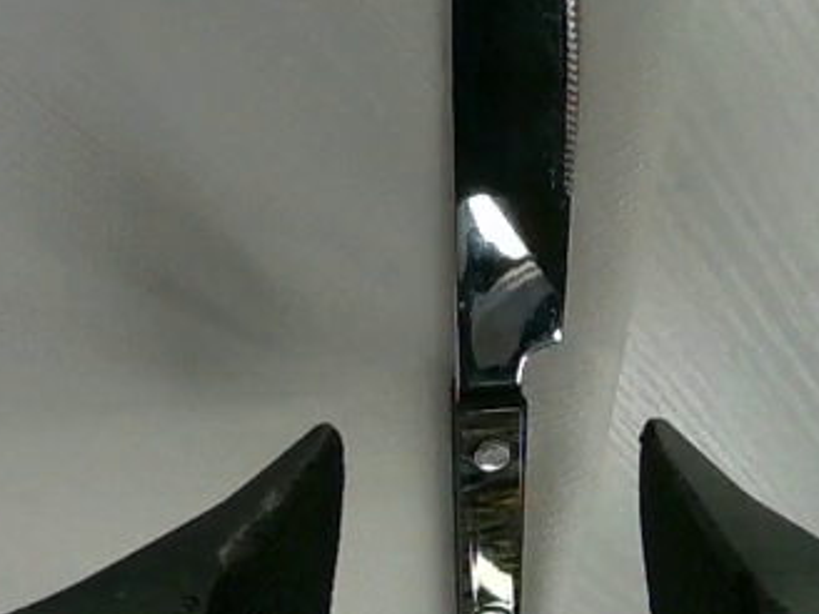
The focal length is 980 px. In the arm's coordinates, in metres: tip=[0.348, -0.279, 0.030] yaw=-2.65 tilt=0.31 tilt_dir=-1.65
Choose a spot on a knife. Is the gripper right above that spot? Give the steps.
Knife: at (503, 146)
Where the gripper would land: (470, 366)
Error right in the image ≈ 0.005 m
Error up in the image ≈ 0.039 m
Image right, in the arm's axes = (cos(yaw), sin(yaw)) = (cos(-2.65), sin(-2.65)) = (-0.882, -0.472)
Image up, in the arm's axes = (-sin(yaw), cos(yaw)) = (0.472, -0.882)
Move = error right · image right + error up · image up = 0.005 · (-0.882, -0.472) + 0.039 · (0.472, -0.882) = (0.014, -0.037) m
New position = tip + move = (0.348, -0.279) + (0.014, -0.037) = (0.362, -0.316) m
Length of the move = √(0.014² + (-0.037)²) = 0.040 m
Lined up (within 0.02 m)? 0.040 ≥ 0.02, so no
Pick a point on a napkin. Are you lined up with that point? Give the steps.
Napkin: at (56, 71)
Where the gripper would land: (470, 366)
Error right in the image ≈ -0.051 m
Error up in the image ≈ 0.055 m
Image right, in the arm's axes = (cos(yaw), sin(yaw)) = (cos(-2.65), sin(-2.65)) = (-0.882, -0.472)
Image up, in the arm's axes = (-sin(yaw), cos(yaw)) = (0.472, -0.882)
Move = error right · image right + error up · image up = -0.051 · (-0.882, -0.472) + 0.055 · (0.472, -0.882) = (0.071, -0.024) m
New position = tip + move = (0.348, -0.279) + (0.071, -0.024) = (0.419, -0.303) m
Length of the move = √(0.071² + (-0.024)²) = 0.075 m
Lined up (within 0.02 m)? 0.075 ≥ 0.02, so no
